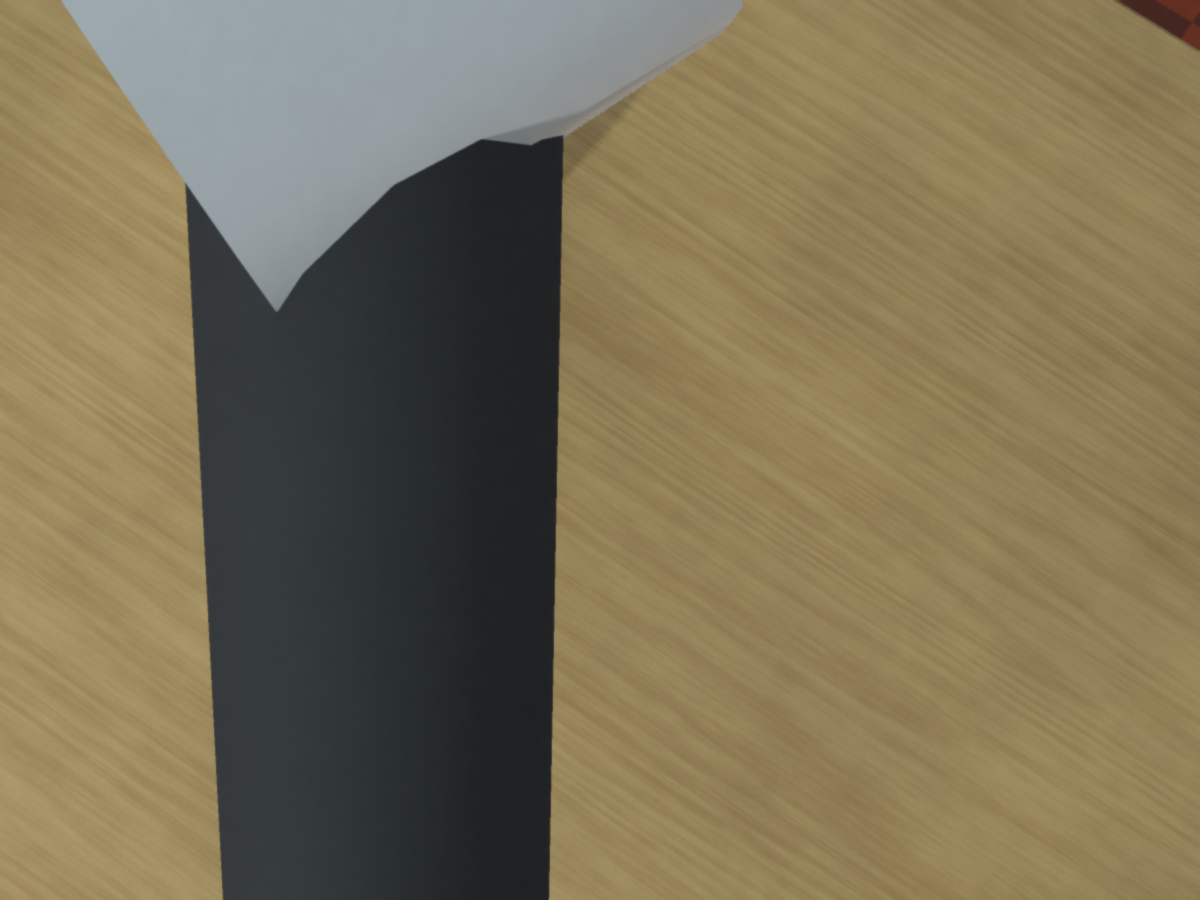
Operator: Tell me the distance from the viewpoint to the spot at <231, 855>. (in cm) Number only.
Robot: 27.2
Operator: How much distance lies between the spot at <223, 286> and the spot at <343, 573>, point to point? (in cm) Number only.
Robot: 4.4
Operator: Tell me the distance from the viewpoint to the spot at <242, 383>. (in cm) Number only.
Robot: 23.9
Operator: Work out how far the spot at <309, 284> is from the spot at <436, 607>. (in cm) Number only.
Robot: 5.1
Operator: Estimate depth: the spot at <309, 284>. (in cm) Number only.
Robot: 23.0
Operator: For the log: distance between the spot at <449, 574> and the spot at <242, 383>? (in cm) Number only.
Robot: 4.0
